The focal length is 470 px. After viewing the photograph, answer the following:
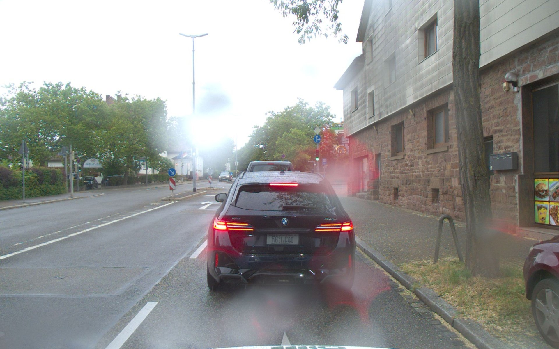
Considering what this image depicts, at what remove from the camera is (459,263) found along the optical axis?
6709mm

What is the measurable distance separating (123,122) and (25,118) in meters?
10.0

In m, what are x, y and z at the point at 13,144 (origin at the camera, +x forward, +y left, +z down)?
(49.04, 28.23, -2.75)

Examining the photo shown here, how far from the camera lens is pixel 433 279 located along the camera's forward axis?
619 centimetres

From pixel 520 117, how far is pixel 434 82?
163 inches

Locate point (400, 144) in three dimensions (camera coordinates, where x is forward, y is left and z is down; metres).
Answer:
(18.81, -4.65, -1.05)

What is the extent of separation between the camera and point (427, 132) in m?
15.3

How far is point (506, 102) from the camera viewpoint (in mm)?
10555

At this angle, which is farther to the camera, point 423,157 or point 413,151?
point 413,151

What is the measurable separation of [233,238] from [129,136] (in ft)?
172

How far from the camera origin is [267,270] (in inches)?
206

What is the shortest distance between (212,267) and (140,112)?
60749mm

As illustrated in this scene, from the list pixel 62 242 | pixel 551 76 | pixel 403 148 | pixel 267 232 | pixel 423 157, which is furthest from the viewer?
pixel 403 148

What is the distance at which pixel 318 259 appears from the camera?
528cm

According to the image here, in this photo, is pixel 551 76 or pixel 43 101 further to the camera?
pixel 43 101

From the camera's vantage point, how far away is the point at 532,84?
381 inches

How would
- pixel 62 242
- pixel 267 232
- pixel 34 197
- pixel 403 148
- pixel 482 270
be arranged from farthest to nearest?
pixel 34 197 > pixel 403 148 > pixel 62 242 > pixel 482 270 > pixel 267 232

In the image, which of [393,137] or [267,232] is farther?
[393,137]

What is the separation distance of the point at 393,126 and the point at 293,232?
578 inches

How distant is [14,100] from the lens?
175 ft

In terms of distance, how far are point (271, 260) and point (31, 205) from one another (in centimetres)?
2239

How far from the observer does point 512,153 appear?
1000 centimetres

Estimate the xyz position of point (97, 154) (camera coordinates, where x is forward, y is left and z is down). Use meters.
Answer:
(60.69, 24.10, -2.16)
